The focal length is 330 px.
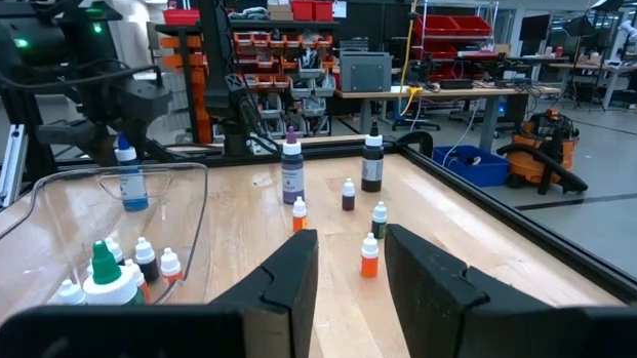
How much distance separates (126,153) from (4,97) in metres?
0.284

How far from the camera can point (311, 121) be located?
7.338 feet

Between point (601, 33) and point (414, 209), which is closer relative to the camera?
point (414, 209)

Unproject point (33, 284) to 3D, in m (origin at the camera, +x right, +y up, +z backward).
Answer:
(-0.306, -0.113, -0.352)

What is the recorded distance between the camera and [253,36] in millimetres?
1941

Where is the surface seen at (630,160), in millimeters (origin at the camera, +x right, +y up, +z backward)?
(2761, 163, -2899)

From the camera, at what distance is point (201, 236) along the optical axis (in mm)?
435

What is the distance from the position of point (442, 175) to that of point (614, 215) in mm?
2123

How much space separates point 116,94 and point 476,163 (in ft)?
8.391

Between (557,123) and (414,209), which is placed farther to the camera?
(557,123)

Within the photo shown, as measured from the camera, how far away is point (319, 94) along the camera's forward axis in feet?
6.888

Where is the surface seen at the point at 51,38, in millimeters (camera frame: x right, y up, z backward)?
(-290, 153, -359)

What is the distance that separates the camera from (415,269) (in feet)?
0.261

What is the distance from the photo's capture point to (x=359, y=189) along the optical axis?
1.919 ft

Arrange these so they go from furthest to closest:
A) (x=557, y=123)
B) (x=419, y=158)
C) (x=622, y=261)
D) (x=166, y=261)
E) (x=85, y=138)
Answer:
(x=557, y=123) > (x=622, y=261) > (x=419, y=158) > (x=85, y=138) > (x=166, y=261)

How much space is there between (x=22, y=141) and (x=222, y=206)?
376 mm

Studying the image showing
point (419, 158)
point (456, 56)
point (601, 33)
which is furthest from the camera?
point (601, 33)

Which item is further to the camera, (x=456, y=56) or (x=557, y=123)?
(x=456, y=56)

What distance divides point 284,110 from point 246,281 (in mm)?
2188

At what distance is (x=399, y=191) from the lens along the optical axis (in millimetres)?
574

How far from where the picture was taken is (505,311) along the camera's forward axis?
54 millimetres

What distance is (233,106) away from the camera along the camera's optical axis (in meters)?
0.636

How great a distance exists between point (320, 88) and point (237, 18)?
0.623m
